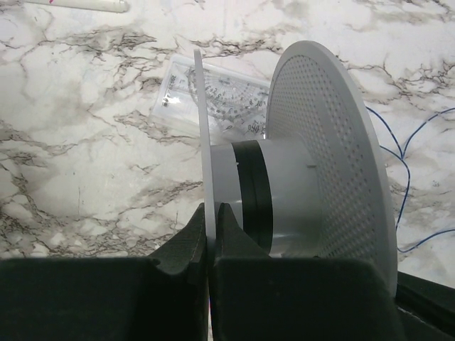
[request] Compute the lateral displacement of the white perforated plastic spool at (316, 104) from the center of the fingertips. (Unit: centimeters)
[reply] 5.2cm right.
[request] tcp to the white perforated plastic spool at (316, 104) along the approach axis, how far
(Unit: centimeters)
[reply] Around 4.0cm.
